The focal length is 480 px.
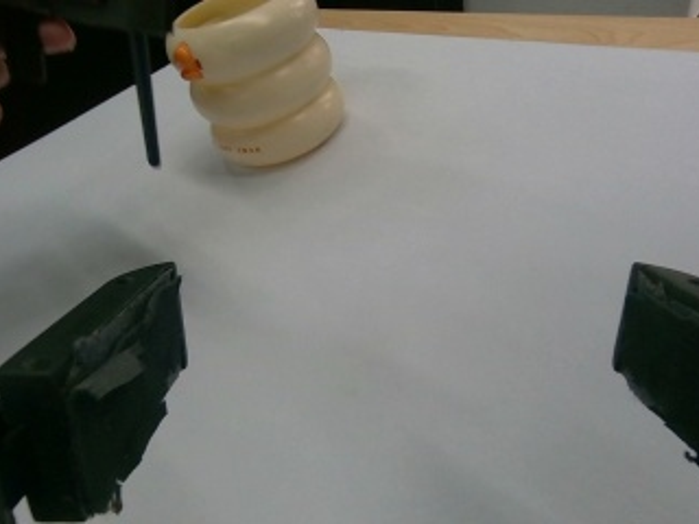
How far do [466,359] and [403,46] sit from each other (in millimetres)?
339

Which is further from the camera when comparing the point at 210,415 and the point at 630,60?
the point at 630,60

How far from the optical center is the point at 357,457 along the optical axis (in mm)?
174

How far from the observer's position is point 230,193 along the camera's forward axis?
0.331 meters

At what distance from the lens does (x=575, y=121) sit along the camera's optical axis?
0.932ft

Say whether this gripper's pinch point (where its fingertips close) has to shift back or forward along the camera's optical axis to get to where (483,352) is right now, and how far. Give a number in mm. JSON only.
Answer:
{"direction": "forward", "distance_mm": 78}

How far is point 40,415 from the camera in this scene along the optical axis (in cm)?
6.1

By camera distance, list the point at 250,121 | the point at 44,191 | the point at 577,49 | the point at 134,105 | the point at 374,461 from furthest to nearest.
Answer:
the point at 134,105 > the point at 44,191 > the point at 577,49 > the point at 250,121 > the point at 374,461

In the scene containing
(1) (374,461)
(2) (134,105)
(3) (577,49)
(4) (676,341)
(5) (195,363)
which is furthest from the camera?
(2) (134,105)

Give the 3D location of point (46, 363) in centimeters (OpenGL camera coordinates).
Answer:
(-4.0, -1.3, -6.2)

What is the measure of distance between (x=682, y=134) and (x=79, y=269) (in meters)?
0.370

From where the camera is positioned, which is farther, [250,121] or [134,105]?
[134,105]

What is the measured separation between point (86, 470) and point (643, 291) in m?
0.091

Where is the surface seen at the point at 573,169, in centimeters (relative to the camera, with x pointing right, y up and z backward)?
(12.1, 5.0, -25.4)

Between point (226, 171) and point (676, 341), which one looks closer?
point (676, 341)

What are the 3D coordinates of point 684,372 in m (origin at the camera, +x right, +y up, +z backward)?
(0.053, -0.017, -0.074)

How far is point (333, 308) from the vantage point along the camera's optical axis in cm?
22.9

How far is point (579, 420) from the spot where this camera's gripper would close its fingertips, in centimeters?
9.8

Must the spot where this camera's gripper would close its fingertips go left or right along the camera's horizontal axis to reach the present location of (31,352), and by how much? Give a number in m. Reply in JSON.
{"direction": "left", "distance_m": 0.053}

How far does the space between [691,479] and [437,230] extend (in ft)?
0.479

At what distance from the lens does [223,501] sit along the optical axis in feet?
0.578

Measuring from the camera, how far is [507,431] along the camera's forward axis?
166mm

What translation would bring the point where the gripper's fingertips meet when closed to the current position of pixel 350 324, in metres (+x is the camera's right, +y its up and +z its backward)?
(-0.009, -0.020, -0.107)

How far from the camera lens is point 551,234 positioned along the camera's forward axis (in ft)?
0.738

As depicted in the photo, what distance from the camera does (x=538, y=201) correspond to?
243 mm

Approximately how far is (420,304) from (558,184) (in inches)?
4.06

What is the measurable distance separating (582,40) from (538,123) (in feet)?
0.535
